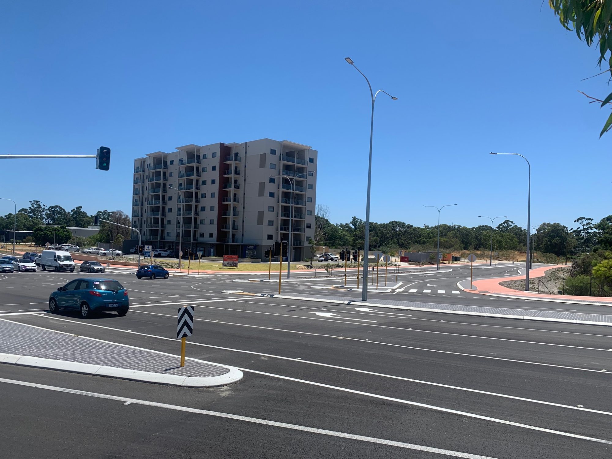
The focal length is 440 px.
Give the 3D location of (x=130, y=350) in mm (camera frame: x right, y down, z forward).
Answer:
(-4437, 3073, 11047)

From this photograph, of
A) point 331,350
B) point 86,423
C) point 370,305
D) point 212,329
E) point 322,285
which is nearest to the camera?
point 86,423

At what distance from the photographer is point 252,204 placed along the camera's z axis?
261ft

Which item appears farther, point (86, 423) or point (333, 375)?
point (333, 375)

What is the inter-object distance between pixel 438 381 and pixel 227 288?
1033 inches

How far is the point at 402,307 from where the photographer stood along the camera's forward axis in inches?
900

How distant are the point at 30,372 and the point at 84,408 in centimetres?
299

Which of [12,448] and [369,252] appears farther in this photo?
[369,252]

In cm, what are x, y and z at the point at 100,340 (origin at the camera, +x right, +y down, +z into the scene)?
(-595, 320, 1263)

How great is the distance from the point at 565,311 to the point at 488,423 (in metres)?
19.3

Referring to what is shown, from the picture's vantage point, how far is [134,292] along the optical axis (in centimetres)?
2827

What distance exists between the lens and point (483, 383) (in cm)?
911

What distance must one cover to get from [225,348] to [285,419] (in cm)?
559

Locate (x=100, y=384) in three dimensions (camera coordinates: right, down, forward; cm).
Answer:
(-393, 297, 836)

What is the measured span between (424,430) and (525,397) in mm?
2994

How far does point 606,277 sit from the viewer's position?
1428 inches

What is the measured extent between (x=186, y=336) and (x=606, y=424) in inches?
320

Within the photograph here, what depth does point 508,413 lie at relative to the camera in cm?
727

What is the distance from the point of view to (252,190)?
79.7 metres

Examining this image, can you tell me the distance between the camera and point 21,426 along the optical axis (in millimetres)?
6207

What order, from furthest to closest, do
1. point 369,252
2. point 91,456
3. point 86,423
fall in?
point 369,252 > point 86,423 > point 91,456

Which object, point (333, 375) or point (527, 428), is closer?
point (527, 428)

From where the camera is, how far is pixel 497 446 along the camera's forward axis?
232 inches
